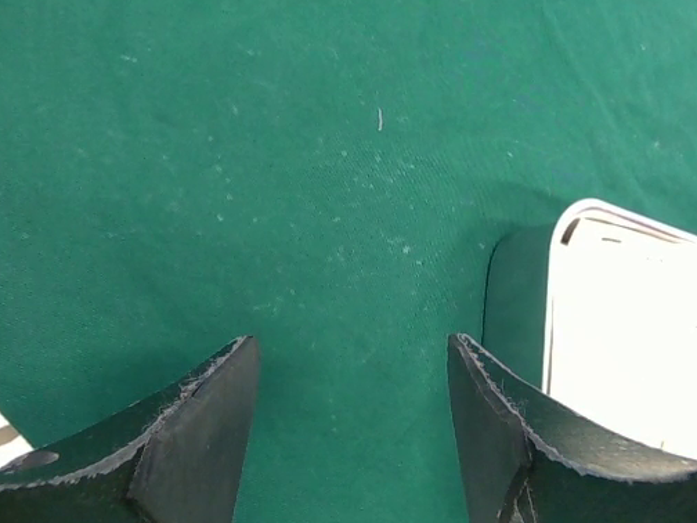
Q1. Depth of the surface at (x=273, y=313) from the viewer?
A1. 0.200 metres

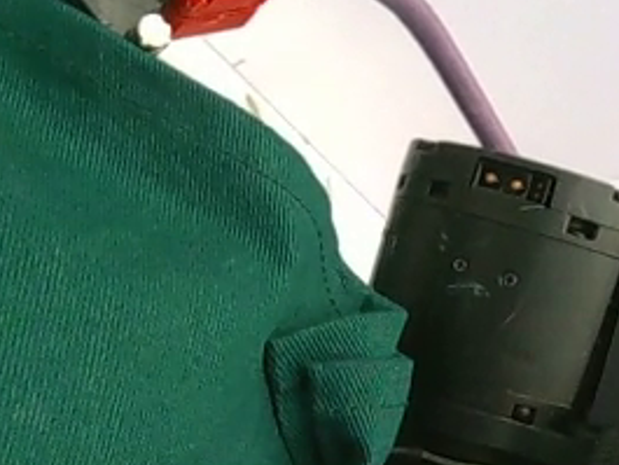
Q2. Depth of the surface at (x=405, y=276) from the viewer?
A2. 0.175 metres

